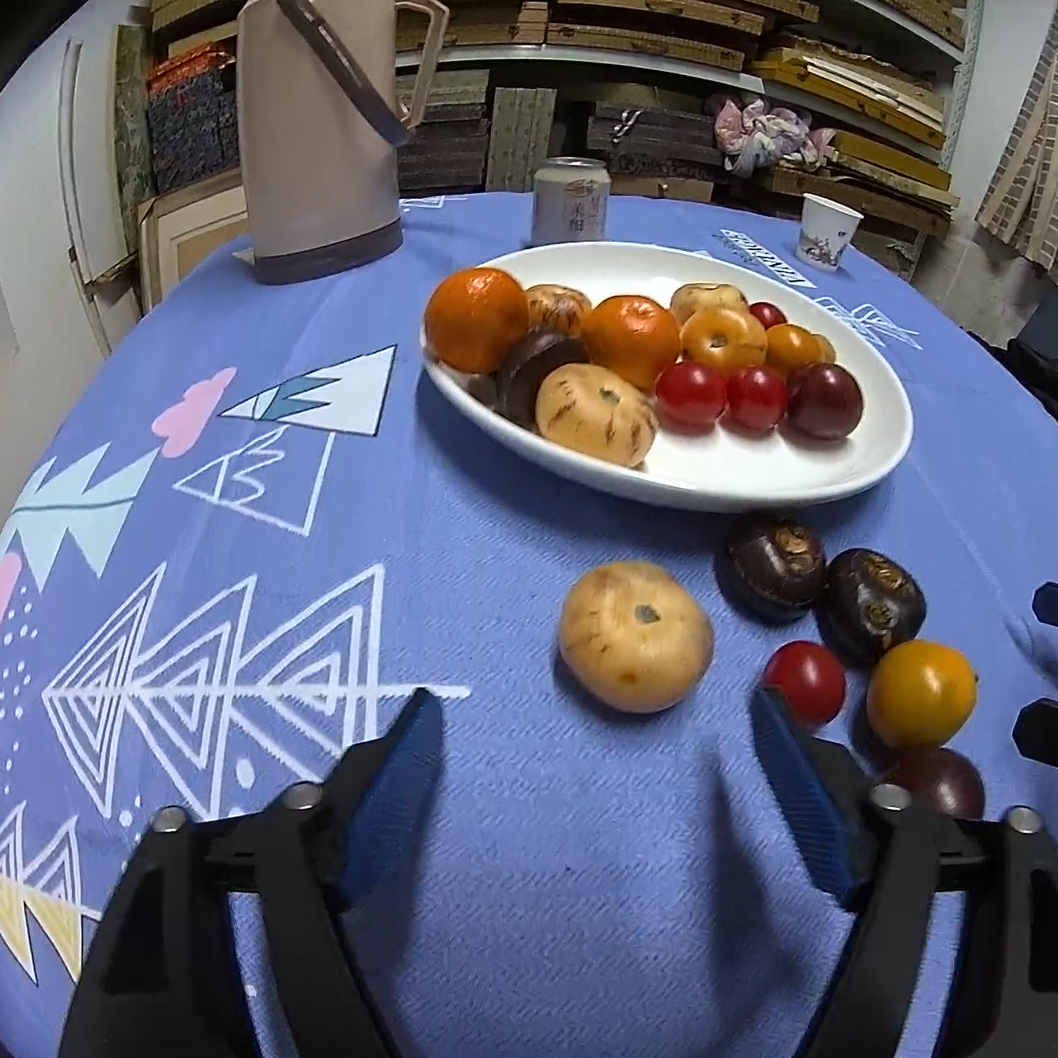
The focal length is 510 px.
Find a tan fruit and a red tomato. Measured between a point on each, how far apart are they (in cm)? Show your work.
Tan fruit: at (635, 636), depth: about 13.0 cm
Red tomato: at (805, 682), depth: about 13.5 cm
Gap in the image plane: about 5.2 cm
Depth gap = 13.5 - 13.0 = 0.5 cm
Distance = sqrt(gap in the image plane^2 + depth gap^2) = sqrt(5.2^2 + 0.5^2) = 5.2 cm
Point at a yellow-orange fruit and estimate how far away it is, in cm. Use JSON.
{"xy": [921, 694], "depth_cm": 12.4}
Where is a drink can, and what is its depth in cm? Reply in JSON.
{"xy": [570, 203], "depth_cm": 33.9}
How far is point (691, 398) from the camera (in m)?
0.209
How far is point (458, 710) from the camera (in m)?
0.141
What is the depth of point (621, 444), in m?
0.173
